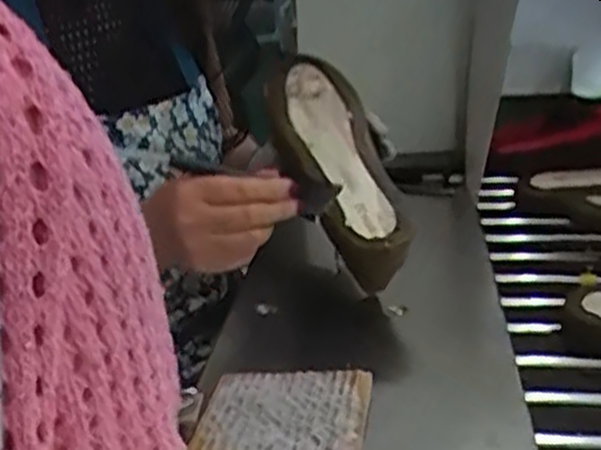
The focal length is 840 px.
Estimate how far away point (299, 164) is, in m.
0.749
